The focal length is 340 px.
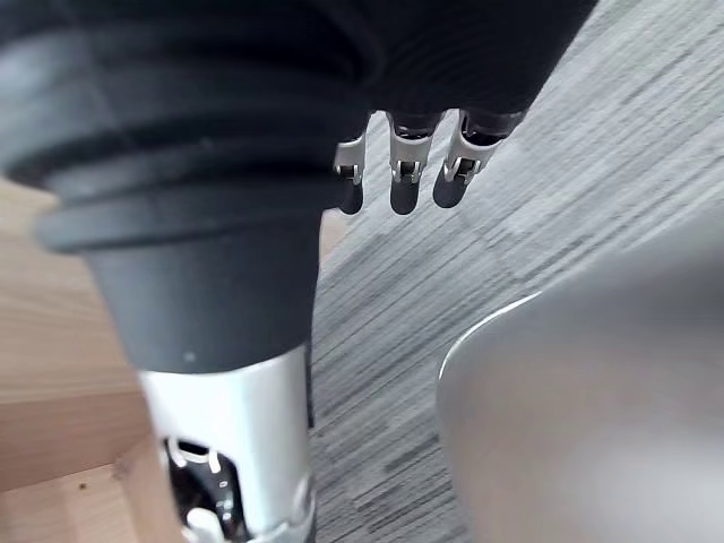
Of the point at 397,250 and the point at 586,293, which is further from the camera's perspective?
the point at 397,250

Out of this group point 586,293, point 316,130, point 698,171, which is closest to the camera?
point 316,130

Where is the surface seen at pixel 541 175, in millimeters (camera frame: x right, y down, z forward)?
(303, -178, 546)

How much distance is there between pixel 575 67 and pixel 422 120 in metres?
0.613

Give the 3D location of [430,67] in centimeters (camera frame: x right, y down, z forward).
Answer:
(1.6, -4.4, 6.8)

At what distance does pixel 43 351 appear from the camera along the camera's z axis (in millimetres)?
380

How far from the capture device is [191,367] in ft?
0.203

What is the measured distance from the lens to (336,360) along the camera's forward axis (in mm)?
654

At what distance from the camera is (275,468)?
0.068 meters

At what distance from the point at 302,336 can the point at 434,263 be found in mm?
553

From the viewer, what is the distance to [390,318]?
0.620 meters

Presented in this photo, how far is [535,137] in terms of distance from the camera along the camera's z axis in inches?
21.89

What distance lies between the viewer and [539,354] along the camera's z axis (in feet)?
0.595

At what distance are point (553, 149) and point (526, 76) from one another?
0.573 metres

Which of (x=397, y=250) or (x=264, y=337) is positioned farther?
(x=397, y=250)

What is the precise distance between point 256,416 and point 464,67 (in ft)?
0.266

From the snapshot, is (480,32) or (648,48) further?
(648,48)

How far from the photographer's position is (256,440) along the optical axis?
0.066 m

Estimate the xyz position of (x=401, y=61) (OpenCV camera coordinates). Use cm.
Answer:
(0.9, -4.3, 6.4)

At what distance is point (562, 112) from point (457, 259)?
0.939 feet

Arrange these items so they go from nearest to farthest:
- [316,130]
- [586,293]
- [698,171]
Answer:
1. [316,130]
2. [586,293]
3. [698,171]

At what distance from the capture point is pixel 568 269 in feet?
1.693

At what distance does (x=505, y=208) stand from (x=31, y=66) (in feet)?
1.986
